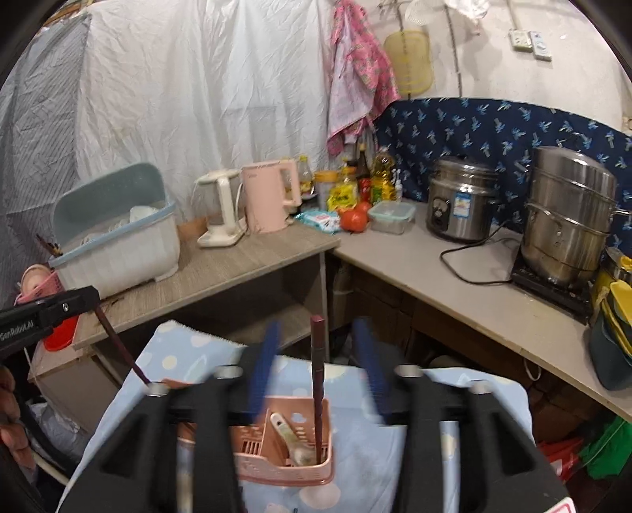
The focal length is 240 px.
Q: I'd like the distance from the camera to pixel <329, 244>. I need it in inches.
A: 28.1 inches.
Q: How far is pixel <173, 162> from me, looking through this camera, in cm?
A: 68.2 centimetres.
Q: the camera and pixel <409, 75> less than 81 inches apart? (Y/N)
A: Y.
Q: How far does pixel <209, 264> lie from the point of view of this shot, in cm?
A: 63.6 centimetres.
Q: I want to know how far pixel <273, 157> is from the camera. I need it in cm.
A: 92.9 centimetres.
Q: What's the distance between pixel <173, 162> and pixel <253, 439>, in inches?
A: 32.7 inches.
